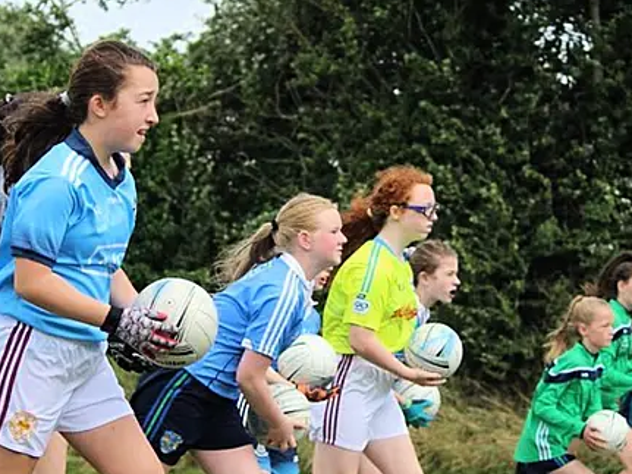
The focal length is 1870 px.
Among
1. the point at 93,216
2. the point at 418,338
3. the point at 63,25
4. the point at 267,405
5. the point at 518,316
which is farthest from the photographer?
the point at 63,25

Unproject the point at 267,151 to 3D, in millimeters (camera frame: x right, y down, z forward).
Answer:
(-669, -1175, 25790)

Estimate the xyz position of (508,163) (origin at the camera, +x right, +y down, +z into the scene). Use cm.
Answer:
(237, -91, 2319)

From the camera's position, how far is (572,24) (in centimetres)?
2380

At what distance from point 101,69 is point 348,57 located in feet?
61.1

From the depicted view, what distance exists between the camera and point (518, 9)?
2378cm

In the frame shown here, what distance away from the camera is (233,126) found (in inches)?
1024

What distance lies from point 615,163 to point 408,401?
1338cm

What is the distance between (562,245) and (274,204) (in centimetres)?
420

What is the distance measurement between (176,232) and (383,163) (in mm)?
3239

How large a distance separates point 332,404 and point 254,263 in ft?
3.15

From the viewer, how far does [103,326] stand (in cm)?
550

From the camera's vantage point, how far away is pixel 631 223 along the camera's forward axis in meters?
22.6

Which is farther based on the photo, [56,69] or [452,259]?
[56,69]

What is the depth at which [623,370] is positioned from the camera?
13262 millimetres

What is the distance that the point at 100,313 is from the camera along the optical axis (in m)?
5.50

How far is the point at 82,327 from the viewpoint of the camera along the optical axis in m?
5.66

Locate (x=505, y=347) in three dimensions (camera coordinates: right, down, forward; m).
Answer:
(2.25, 1.31, 22.36)

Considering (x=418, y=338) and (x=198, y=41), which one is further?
(x=198, y=41)

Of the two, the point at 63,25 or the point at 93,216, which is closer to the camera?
the point at 93,216

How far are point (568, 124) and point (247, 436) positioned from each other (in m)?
16.4

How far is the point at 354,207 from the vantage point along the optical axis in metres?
9.84

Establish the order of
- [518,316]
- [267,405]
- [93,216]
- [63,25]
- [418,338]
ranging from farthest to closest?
[63,25] > [518,316] > [418,338] > [267,405] > [93,216]
